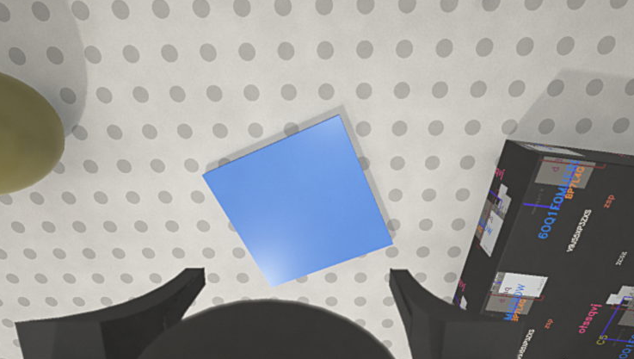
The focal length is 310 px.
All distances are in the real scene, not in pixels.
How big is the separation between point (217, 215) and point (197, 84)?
0.085 m

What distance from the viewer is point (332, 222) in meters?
0.204

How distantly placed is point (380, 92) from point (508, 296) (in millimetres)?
146

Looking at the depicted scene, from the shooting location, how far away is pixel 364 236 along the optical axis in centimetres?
20.6

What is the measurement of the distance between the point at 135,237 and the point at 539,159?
259mm

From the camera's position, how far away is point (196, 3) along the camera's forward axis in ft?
0.562

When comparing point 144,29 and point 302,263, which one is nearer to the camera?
point 144,29

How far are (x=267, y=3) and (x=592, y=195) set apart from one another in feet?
0.660

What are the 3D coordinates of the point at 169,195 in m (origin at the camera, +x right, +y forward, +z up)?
(-0.098, 0.212, -0.011)

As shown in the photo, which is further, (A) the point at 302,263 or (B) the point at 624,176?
(A) the point at 302,263

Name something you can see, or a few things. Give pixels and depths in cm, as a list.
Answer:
- box (583,261): 16.7 cm
- ball (9,134): 15.4 cm
- tile (301,202): 20.1 cm

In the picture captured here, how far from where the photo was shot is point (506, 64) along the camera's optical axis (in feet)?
0.553

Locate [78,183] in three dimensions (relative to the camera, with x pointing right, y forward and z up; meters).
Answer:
(-0.158, 0.214, -0.003)

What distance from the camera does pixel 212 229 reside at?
0.219m

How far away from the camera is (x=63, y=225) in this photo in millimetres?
226

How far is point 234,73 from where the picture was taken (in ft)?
0.597

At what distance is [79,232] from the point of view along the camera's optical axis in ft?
0.744

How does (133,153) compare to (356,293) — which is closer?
(133,153)
